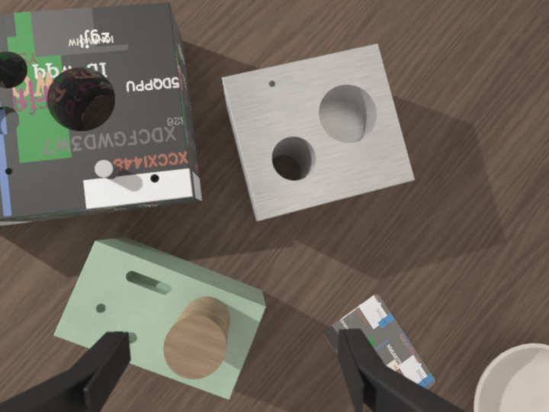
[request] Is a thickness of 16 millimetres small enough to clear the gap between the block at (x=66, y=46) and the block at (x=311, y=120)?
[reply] Yes
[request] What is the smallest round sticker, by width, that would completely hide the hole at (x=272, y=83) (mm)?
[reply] 4 millimetres
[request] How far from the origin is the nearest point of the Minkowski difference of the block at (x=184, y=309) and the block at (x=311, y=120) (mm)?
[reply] 48 millimetres
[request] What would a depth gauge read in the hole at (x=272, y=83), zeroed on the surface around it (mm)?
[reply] 5 millimetres
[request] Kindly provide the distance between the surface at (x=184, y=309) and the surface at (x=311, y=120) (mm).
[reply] 136 millimetres
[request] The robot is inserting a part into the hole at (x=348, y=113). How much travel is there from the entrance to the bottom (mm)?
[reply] 24 millimetres
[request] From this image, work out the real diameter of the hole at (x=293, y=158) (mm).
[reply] 28 millimetres
